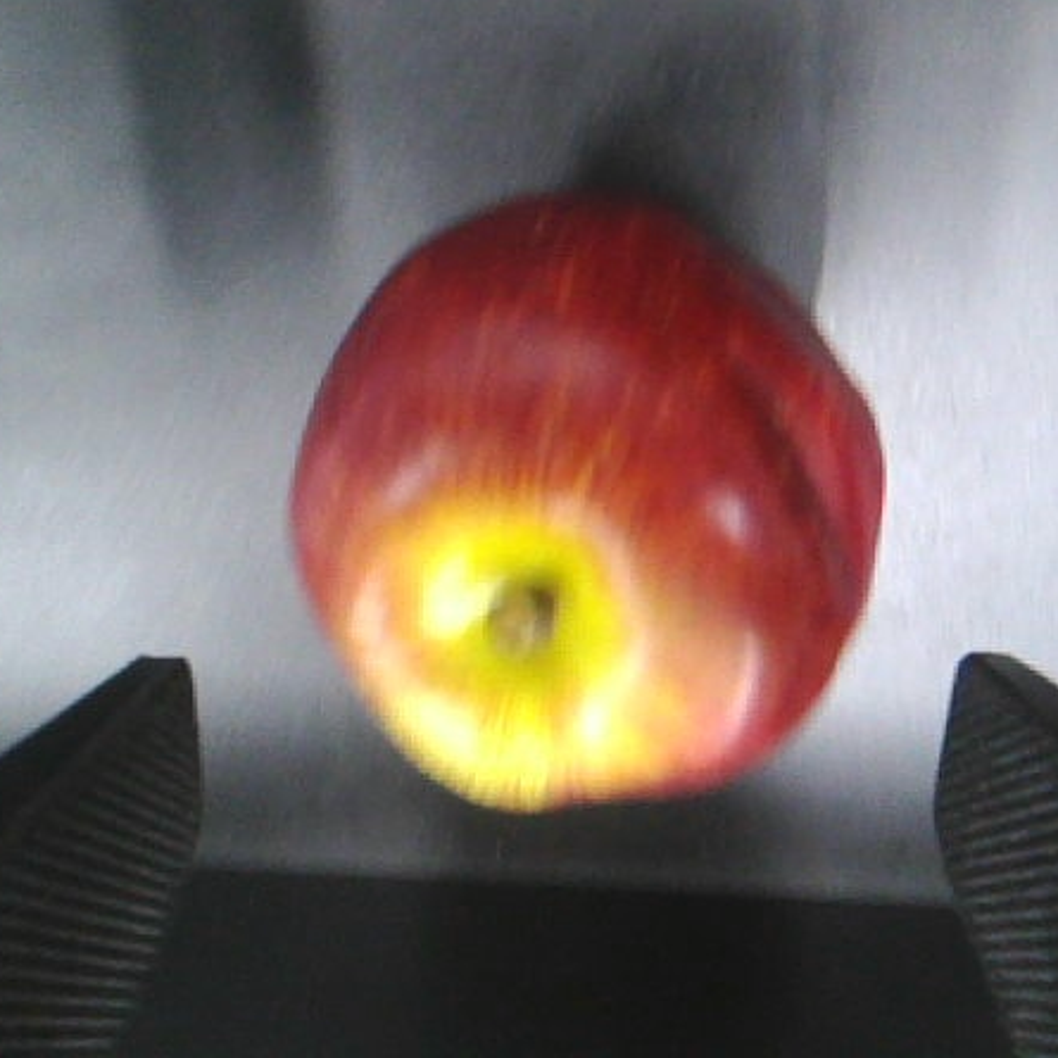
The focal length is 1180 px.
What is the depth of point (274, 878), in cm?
25.9
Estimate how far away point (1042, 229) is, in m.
0.184
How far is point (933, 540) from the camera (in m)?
0.208
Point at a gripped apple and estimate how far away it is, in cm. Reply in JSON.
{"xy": [590, 474], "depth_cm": 12.1}
